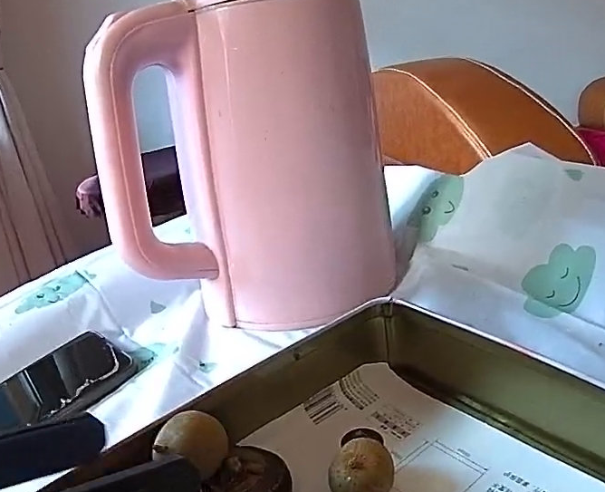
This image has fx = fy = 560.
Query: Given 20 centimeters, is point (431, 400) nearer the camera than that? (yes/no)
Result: no
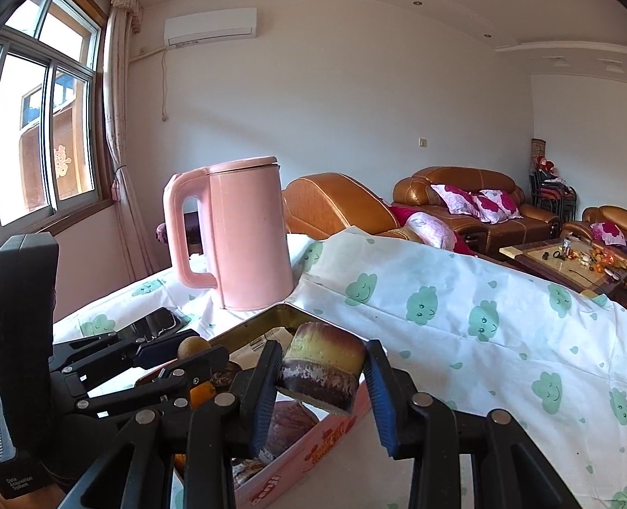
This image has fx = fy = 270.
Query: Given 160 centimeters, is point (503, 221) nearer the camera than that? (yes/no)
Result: no
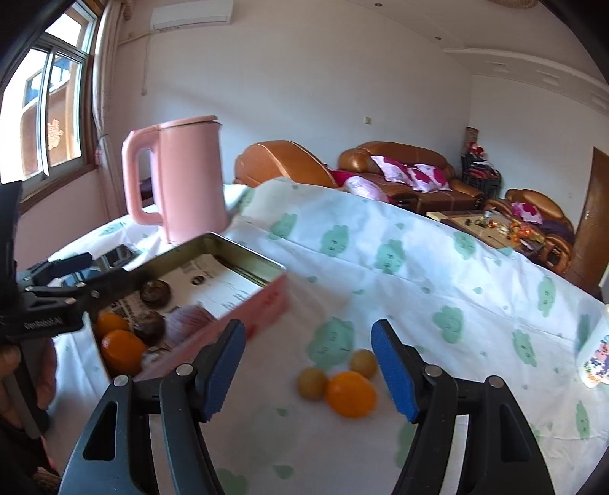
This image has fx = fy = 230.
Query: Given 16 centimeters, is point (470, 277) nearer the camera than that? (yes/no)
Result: no
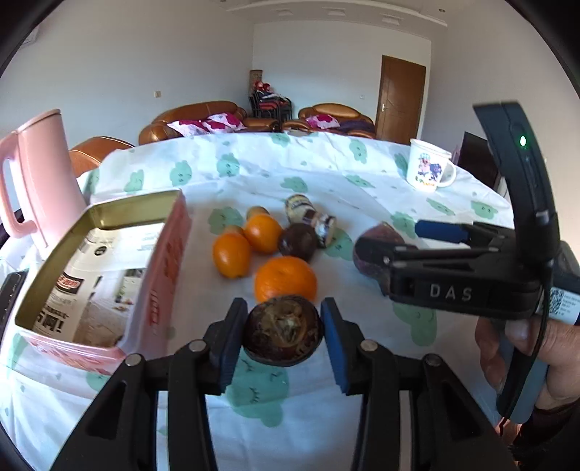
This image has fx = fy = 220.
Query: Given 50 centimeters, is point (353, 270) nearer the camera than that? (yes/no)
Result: yes
